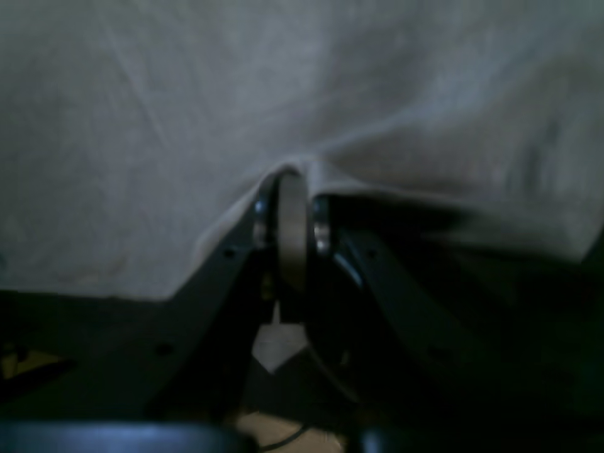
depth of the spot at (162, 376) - 0.052 metres
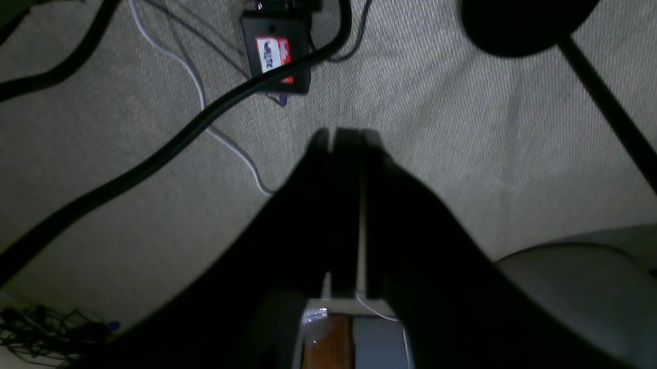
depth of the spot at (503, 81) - 0.680 metres
